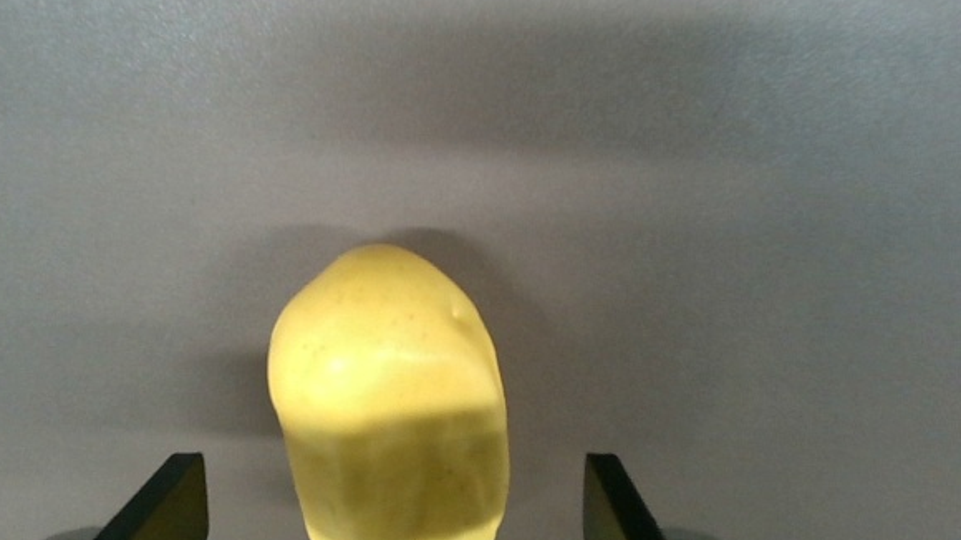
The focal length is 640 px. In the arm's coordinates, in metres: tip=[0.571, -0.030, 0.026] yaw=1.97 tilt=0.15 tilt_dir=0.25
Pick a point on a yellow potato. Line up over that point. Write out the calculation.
Yellow potato: pixel (385, 378)
Going straight down, the gripper lands at: (395, 496)
Offset right in the picture ≈ 0.001 m
Offset up in the picture ≈ 0.043 m
Picture right, in the arm's axes = (cos(yaw), sin(yaw)) = (cos(1.97), sin(1.97)) = (-0.389, 0.921)
Picture up, in the arm's axes = (-sin(yaw), cos(yaw)) = (-0.921, -0.389)
Move = offset right · picture right + offset up · picture up = 0.001 · (-0.389, 0.921) + 0.043 · (-0.921, -0.389) = (-0.040, -0.016) m
Goal = tip + move = (0.571, -0.030) + (-0.040, -0.016) = (0.531, -0.046) m
Length of the move = √((-0.040)² + (-0.016)²) = 0.043 m
Lined up to begin with (within 0.02 m)? 0.043 ≥ 0.02, so no
